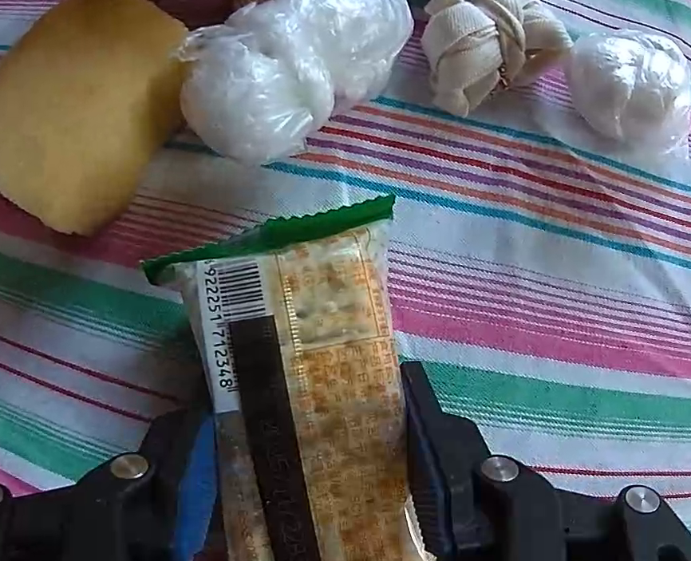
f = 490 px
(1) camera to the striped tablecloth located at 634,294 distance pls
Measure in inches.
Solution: 6.2
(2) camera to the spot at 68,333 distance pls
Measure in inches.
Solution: 5.6
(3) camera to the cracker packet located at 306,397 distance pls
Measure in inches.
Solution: 4.1
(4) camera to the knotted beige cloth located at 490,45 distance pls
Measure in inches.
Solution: 5.1
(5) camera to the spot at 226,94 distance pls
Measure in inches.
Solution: 4.4
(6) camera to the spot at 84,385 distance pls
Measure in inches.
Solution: 5.5
